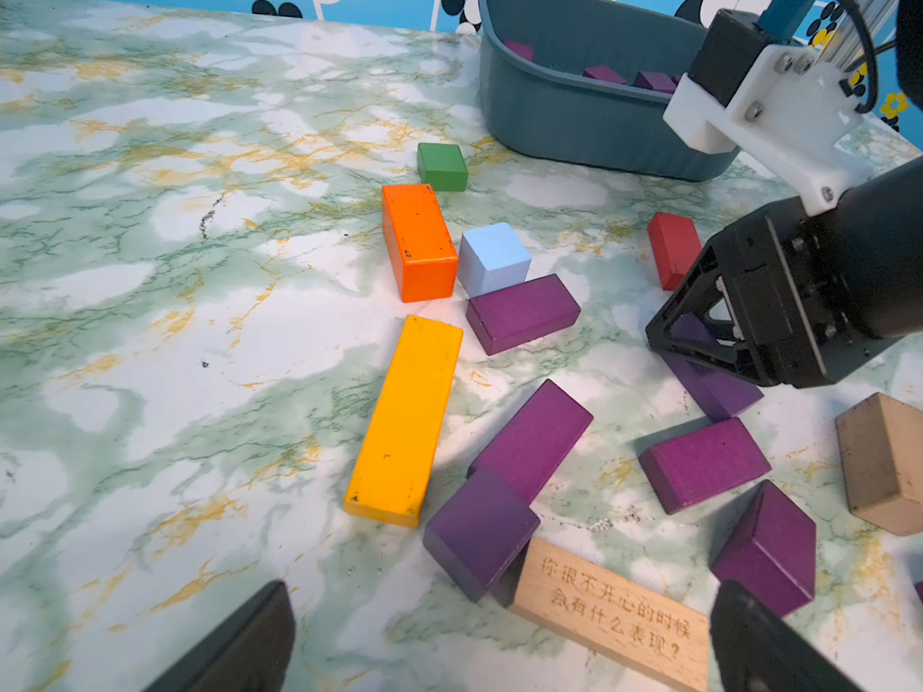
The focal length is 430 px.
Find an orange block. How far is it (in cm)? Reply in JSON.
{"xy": [415, 230], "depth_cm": 23.2}
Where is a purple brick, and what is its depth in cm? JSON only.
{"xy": [530, 310], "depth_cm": 24.0}
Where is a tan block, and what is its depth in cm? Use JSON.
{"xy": [897, 483], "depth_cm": 20.8}
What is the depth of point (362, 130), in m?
0.320
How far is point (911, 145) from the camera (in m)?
0.552
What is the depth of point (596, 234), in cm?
31.1
